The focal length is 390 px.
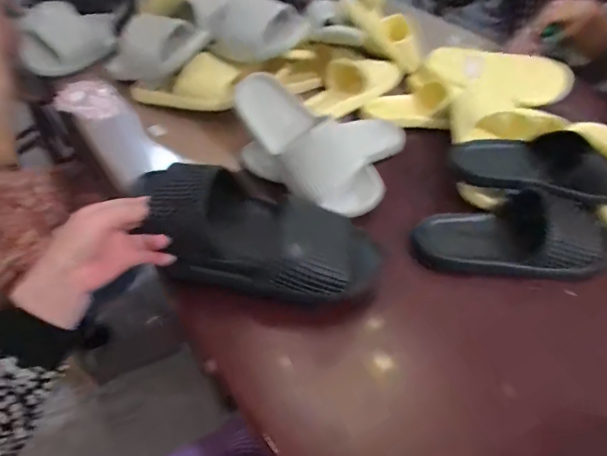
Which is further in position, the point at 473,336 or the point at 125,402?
the point at 125,402

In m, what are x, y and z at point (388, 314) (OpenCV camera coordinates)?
(0.119, 0.121, 0.537)

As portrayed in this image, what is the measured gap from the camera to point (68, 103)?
0.709 metres

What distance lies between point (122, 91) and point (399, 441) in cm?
75.3

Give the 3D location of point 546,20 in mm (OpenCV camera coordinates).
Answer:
(563, -482, 893)

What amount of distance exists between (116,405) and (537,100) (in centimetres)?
130.5

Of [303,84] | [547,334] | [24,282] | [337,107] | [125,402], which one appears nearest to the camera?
[24,282]

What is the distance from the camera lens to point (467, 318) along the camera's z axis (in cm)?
52.7

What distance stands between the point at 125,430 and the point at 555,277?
1.147 meters

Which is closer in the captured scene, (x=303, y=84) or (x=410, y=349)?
(x=410, y=349)

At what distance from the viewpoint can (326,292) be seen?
0.441 meters

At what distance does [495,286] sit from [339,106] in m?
0.407

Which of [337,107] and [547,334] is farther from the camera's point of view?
[337,107]

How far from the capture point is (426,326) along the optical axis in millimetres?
536

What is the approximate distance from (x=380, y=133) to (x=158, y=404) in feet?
3.298

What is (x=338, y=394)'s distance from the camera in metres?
0.532

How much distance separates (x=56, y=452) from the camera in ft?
3.437

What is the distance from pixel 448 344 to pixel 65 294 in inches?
18.40

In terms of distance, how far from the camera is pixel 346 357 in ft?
1.754

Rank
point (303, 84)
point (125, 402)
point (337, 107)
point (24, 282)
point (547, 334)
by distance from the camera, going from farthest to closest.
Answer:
point (125, 402) → point (303, 84) → point (337, 107) → point (547, 334) → point (24, 282)

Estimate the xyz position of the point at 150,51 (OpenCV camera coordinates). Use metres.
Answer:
(-0.312, -0.359, 0.786)

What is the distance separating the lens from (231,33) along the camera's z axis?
0.709 m

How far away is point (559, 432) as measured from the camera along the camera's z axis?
0.477 metres
